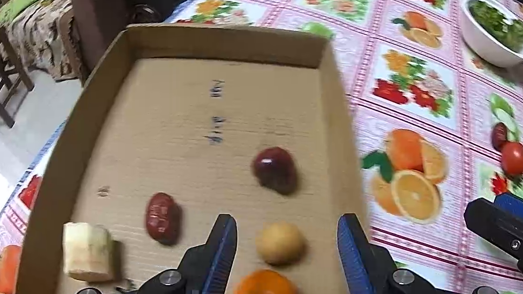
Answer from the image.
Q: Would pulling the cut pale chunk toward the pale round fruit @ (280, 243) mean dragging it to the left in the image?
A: no
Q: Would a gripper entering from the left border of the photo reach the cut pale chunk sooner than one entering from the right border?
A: yes
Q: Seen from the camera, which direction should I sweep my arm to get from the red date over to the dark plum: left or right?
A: right
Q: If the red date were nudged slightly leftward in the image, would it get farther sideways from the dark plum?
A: yes
